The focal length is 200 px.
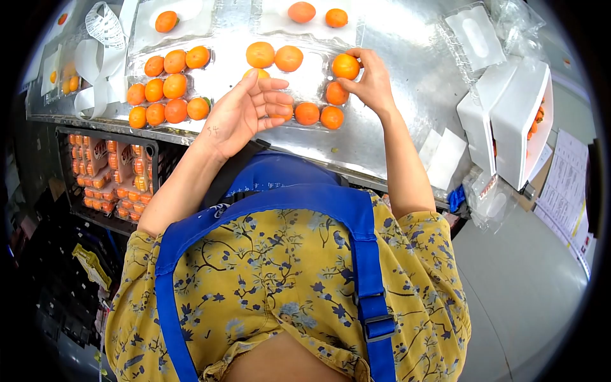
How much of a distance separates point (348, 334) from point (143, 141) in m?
0.49

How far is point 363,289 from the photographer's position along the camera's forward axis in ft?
0.47

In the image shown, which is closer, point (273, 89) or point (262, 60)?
point (273, 89)

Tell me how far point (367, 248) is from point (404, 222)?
154 mm

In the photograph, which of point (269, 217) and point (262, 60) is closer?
point (269, 217)

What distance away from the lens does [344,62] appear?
0.29 m

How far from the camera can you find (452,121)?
449 millimetres

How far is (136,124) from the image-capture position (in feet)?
0.95

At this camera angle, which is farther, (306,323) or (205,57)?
(205,57)

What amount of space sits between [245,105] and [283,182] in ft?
0.40

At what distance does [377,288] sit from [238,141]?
23.5 cm

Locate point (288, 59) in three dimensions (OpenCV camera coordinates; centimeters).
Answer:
(-2.5, -22.9, 29.0)

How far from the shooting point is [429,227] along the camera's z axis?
9.61 inches

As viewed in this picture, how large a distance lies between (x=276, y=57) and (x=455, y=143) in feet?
1.94

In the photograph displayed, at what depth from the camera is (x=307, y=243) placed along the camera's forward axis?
17.6 centimetres

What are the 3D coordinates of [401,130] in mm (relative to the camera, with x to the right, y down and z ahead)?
(161, -97, 282)

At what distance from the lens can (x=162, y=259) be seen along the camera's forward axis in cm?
13.1

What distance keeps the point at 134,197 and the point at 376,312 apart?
0.63 m

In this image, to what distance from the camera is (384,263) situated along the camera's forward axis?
7.39 inches

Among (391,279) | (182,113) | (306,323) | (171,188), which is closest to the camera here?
(306,323)

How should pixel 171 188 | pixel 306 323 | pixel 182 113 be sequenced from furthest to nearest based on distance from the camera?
pixel 182 113 → pixel 171 188 → pixel 306 323

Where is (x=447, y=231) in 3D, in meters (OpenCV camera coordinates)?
(0.224, 0.065, 0.237)

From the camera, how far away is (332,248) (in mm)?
171
